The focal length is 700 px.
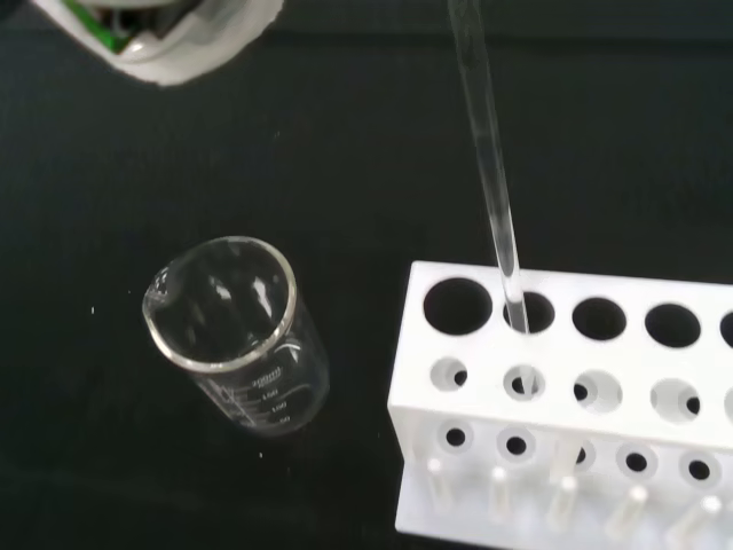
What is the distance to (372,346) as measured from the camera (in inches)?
15.49

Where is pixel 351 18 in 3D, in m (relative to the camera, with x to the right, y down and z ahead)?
(-0.014, -0.197, 0.539)

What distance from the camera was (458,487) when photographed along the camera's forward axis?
338 millimetres

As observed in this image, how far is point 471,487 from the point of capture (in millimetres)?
337

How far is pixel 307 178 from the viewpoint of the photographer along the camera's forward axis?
1.527 ft

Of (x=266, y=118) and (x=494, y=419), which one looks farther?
(x=266, y=118)

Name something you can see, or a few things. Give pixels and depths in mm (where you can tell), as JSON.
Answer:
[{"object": "rod", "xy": [491, 172], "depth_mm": 234}, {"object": "rack", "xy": [573, 391]}]

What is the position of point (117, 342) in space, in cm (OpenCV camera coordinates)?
(-15.1, 4.0, 42.2)

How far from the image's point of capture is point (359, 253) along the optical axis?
42.8 centimetres

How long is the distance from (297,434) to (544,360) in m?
0.15

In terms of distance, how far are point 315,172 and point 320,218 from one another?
0.04 metres

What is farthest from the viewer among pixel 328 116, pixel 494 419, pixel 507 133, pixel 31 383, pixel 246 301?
pixel 328 116

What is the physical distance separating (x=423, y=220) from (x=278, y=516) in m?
0.19

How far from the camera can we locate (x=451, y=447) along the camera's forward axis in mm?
348

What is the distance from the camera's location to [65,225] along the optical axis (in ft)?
1.57

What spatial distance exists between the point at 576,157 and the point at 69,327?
0.33m

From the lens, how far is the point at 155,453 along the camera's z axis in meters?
0.38
